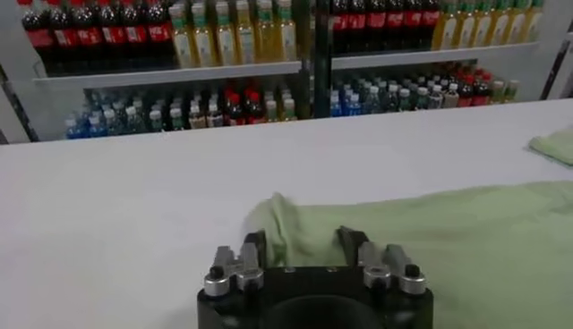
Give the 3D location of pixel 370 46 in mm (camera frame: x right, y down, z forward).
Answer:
(288, -419, 1028)

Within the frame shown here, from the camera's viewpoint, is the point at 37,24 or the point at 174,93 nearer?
the point at 37,24

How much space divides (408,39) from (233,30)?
0.619m

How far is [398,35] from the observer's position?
1.032 meters

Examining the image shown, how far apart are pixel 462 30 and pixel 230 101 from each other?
0.890 m

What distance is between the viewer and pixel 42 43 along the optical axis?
88.3cm

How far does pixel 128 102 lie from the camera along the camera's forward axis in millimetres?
1054

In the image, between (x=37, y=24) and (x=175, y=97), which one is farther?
(x=175, y=97)

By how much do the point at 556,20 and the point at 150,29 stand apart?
4.823 feet

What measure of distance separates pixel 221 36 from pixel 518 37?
3.758ft

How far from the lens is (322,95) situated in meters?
1.050

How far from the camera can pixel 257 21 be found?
0.985 metres

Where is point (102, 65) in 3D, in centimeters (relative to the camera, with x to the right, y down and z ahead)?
(-60.8, -33.0, 95.5)

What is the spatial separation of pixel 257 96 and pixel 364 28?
1.438ft

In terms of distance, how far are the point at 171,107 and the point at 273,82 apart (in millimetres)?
384

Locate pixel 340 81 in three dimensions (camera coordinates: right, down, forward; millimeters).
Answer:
(205, -330, 1148)

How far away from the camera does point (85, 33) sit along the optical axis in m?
0.893

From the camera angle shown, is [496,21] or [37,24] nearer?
[37,24]

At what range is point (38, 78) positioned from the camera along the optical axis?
37.40 inches

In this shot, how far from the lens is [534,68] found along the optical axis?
1232mm

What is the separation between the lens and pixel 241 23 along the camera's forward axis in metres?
0.972
